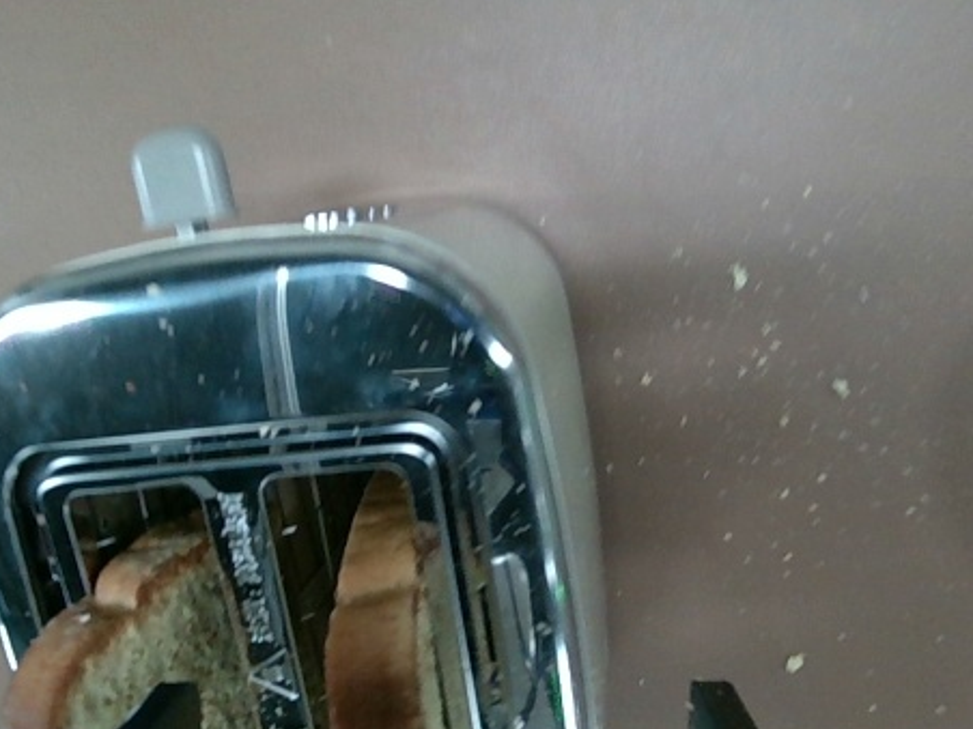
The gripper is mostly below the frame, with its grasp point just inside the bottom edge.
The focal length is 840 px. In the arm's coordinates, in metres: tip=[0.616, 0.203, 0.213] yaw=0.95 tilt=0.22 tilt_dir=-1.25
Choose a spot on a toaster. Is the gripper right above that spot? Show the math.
Toaster: pixel (298, 345)
Where the gripper would land: (476, 605)
Gap right in the image ≈ -0.039 m
Gap up in the image ≈ 0.063 m
Image right, in the arm's axes = (cos(yaw), sin(yaw)) = (cos(0.95), sin(0.95)) = (0.582, 0.813)
Image up, in the arm's axes = (-sin(yaw), cos(yaw)) = (-0.813, 0.582)
Move = gap right × image right + gap up × image up = -0.039 × (0.582, 0.813) + 0.063 × (-0.813, 0.582) = (-0.074, 0.005) m
Goal = tip + move = (0.616, 0.203) + (-0.074, 0.005) = (0.542, 0.208) m
Distance to move = √((-0.074)² + 0.005²) = 0.074 m
Lined up (within 0.02 m)? 0.074 ≥ 0.02, so no
